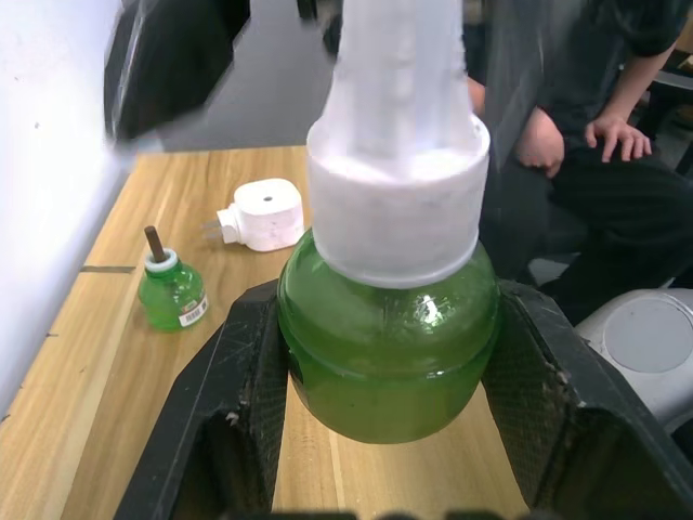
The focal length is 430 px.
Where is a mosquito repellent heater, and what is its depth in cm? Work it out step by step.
Pixel: (265, 215)
Edge pixels: (221, 224), (301, 208)
Apparent span = sqrt((301 - 221)**2 + (224 - 208)**2) = 82 px
Actual span ~ 7.1 cm
Distance from the camera = focal length * actual span / apparent span = 430 * 7.1 / 82 = 37.2 cm
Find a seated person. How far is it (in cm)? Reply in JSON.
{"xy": [589, 131], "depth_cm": 92.8}
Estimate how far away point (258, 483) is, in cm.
6.4
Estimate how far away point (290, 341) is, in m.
0.07
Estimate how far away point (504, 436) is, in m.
0.08
